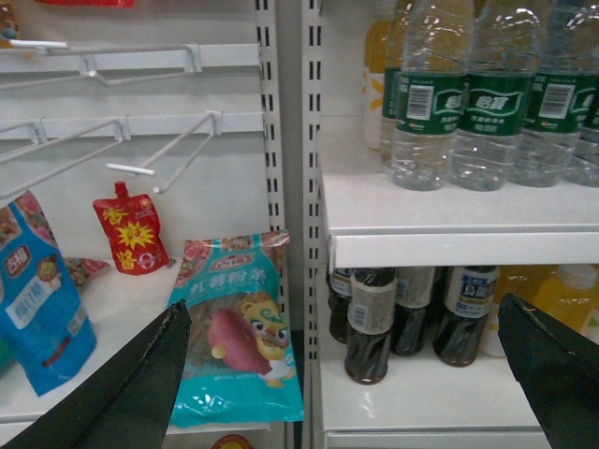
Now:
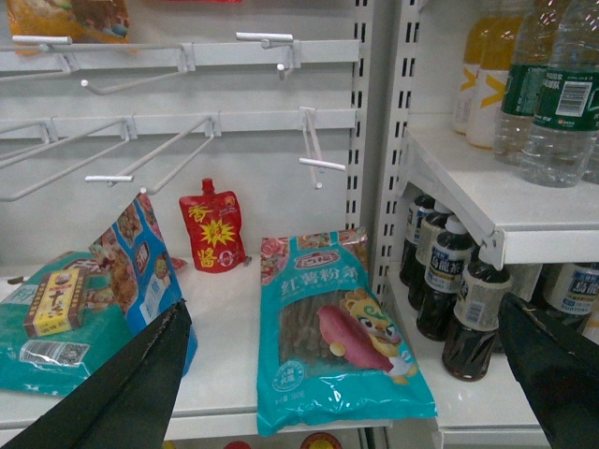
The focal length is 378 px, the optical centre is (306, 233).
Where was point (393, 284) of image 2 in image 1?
[318, 287]
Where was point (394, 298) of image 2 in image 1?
[316, 301]
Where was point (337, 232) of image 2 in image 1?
[259, 234]
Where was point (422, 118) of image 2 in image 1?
[334, 120]
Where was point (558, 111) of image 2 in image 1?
[408, 115]
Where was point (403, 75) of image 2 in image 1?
[311, 78]
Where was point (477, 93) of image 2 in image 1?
[368, 95]
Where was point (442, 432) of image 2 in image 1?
[327, 435]
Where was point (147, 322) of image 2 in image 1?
[17, 324]
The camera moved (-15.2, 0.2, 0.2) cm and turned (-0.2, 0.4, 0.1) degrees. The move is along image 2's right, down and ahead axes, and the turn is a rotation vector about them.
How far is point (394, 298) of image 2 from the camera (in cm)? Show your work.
In image 1: (316, 301)
Lens distortion: small
Without the rotation = (316, 301) rotated by (0.2, -0.4, -0.1) degrees = (313, 300)
Shift in x = 313 - 394 = -81 px
Pixels from centre = 313 - 306 = 7 px
Depth = (focal length * move right - pixels from centre * move ahead) / shift = (378 * (-15.2) - 7 * 0.2) / (-81) = (-5745.6 - 1.4) / (-81) = -5747 / (-81) = 71.0 cm
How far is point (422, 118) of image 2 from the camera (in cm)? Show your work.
In image 1: (334, 120)
Lens distortion: small
Without the rotation = (334, 120) rotated by (0.2, -0.4, -0.1) degrees = (331, 119)
Shift in x = 331 - 422 = -91 px
Pixels from centre = 331 - 306 = 25 px
Depth = (focal length * move right - pixels from centre * move ahead) / shift = (378 * (-15.2) - 25 * 0.2) / (-91) = (-5745.6 - 5) / (-91) = -5750.6 / (-91) = 63.2 cm
